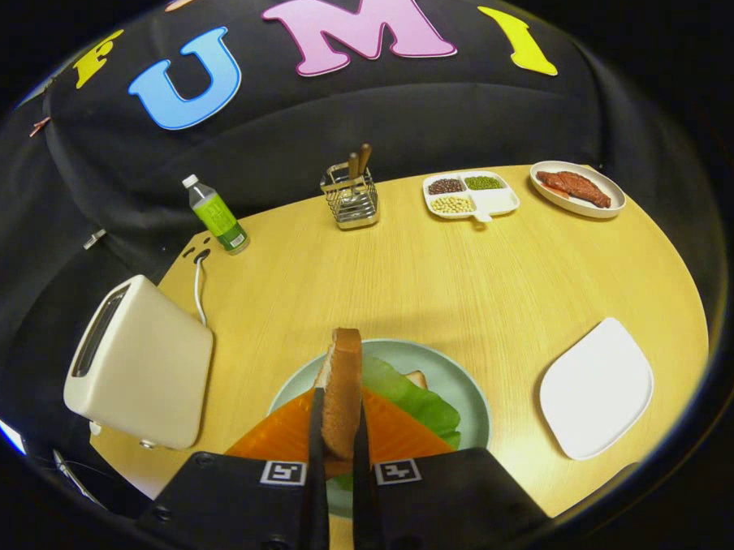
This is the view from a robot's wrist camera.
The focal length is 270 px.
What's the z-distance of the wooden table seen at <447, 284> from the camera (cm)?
Approx. 31.1 centimeters
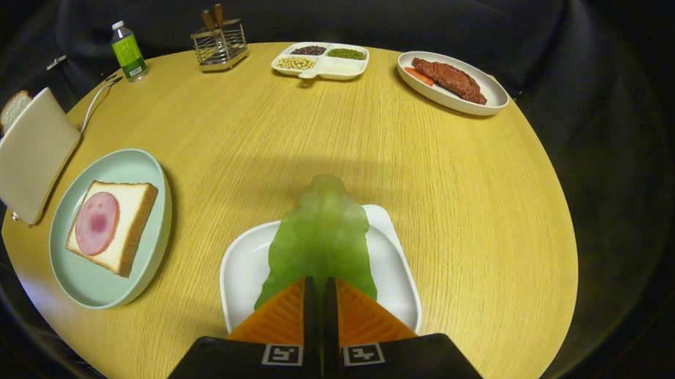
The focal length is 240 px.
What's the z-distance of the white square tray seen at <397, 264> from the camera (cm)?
Approx. 17.0 centimeters
